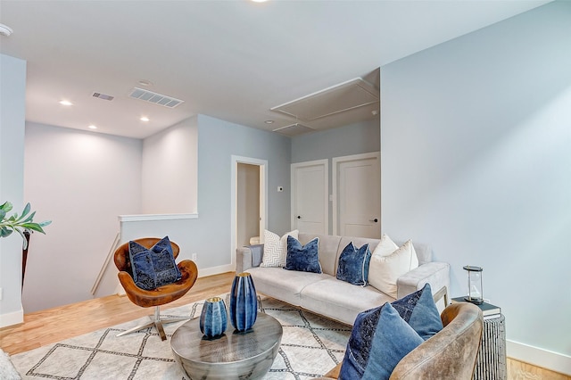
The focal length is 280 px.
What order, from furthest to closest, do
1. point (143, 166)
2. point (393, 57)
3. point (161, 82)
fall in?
point (143, 166) → point (161, 82) → point (393, 57)

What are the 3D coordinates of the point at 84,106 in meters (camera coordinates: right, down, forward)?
(-3.02, -1.25, 4.13)

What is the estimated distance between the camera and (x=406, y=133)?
284 centimetres

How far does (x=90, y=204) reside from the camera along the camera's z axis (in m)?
5.44

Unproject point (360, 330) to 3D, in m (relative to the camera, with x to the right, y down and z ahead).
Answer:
(0.30, 0.55, 1.08)

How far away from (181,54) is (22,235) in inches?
94.5

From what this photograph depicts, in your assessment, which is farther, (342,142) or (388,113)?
(342,142)

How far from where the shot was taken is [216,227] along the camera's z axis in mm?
4762

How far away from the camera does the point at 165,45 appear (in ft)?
8.44

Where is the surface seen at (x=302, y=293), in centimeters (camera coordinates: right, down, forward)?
(16, 96, 256)

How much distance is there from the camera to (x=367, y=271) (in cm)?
259

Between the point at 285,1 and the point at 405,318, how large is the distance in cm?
217

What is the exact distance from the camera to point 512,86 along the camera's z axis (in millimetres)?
2232

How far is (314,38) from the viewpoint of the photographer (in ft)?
8.16

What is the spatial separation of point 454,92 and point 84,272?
6579 millimetres

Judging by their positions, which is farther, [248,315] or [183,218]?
[183,218]

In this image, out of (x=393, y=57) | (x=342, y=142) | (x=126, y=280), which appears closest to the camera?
(x=126, y=280)

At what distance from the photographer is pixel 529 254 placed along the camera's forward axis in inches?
83.7

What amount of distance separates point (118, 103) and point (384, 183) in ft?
12.6

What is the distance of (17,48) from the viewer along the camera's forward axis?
2.61 m

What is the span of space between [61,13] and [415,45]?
3009 millimetres

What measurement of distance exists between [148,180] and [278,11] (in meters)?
4.86
